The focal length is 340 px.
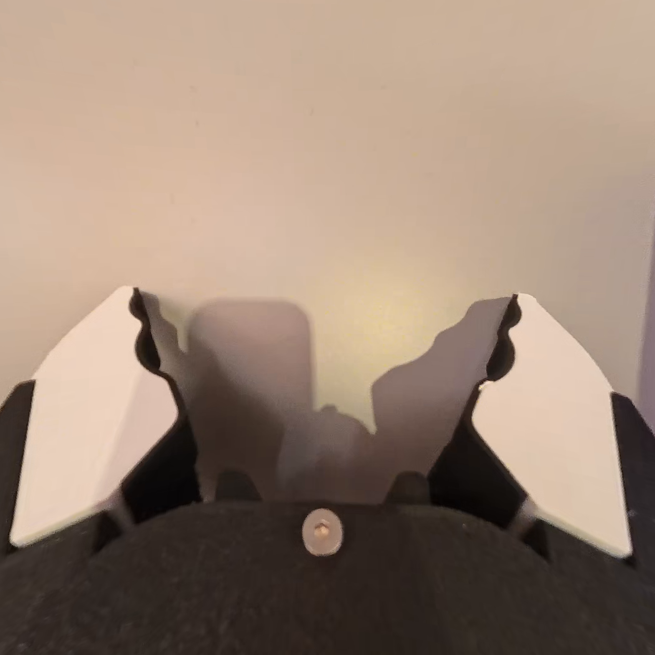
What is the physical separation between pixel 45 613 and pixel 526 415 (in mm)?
84

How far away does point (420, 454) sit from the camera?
133 millimetres

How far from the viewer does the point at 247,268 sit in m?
0.133

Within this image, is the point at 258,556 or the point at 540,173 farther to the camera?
the point at 540,173

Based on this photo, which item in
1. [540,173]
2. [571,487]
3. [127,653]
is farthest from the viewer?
[540,173]

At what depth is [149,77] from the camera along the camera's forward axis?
134 millimetres

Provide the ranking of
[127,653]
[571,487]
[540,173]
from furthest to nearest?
1. [540,173]
2. [571,487]
3. [127,653]

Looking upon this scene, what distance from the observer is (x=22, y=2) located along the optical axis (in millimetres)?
133

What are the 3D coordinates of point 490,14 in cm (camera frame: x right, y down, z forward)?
(7.1, -13.7, 13.6)

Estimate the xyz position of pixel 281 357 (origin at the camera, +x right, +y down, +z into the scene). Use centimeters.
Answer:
(-1.8, 1.1, 13.3)

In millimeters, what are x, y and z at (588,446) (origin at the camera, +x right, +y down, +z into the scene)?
(51, 23, 68)

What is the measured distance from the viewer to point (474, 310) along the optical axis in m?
0.134

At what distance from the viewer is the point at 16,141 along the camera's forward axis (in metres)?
0.132

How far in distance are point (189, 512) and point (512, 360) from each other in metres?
0.079

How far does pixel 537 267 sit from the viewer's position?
13.5cm

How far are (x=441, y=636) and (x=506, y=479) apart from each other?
2.8 cm

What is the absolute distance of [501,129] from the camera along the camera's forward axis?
136mm

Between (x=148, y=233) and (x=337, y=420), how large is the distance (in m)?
0.106

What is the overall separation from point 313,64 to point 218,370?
0.135 m

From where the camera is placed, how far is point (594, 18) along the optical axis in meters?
0.137

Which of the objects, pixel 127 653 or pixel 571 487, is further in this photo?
pixel 571 487

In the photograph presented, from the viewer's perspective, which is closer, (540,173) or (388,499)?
(388,499)
